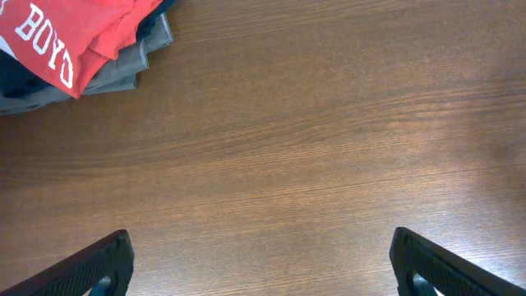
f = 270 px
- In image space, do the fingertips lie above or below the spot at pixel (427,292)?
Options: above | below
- above
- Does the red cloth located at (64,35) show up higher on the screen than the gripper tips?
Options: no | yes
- yes
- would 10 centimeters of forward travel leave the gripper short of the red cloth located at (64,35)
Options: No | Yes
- Yes
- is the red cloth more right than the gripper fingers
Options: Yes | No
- No
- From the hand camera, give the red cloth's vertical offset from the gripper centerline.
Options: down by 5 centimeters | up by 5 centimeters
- up by 5 centimeters
